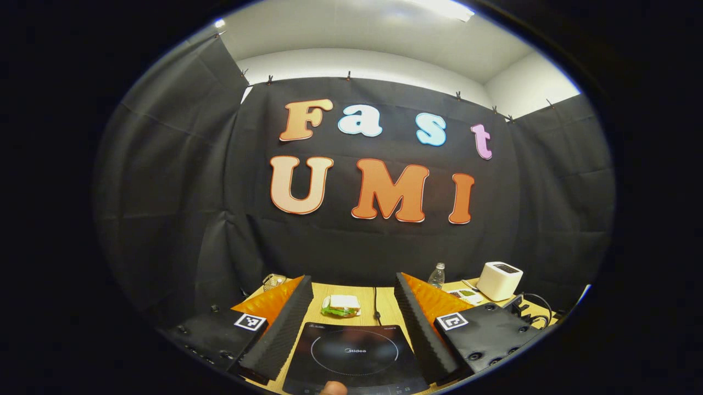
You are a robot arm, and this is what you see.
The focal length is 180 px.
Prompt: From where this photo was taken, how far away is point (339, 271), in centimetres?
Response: 80.1 centimetres from the camera.

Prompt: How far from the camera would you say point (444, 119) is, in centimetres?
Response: The depth is 78.7 centimetres.

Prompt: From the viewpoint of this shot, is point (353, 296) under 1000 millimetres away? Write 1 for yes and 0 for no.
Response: 1

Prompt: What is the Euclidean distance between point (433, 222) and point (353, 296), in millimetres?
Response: approx 530 millimetres

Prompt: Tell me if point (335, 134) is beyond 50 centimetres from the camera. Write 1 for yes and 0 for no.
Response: 1

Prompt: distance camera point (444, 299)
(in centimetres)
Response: Approximately 8.6 centimetres.

